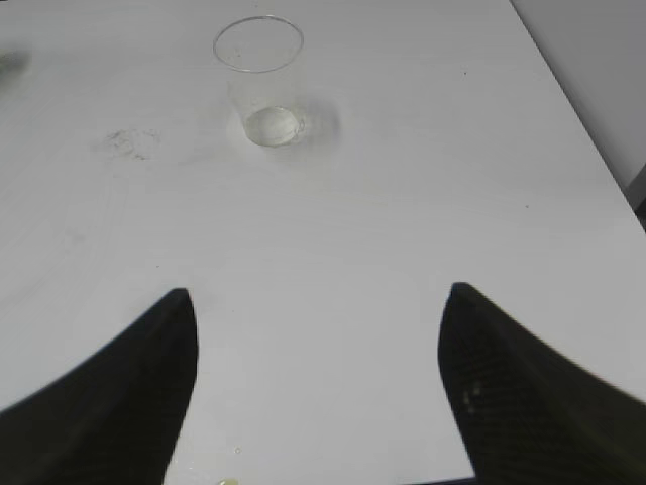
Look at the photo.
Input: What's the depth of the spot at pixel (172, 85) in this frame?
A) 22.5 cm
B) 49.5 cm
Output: B) 49.5 cm
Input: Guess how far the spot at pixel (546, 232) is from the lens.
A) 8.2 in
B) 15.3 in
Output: B) 15.3 in
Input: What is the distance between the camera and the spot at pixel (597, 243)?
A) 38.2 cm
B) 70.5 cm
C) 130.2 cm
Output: A) 38.2 cm
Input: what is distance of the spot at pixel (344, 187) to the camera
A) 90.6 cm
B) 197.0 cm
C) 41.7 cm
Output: C) 41.7 cm
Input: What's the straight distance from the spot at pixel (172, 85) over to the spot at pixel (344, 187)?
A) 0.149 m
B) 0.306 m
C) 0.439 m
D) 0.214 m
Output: D) 0.214 m
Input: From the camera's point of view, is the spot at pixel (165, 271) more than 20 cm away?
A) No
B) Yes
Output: B) Yes
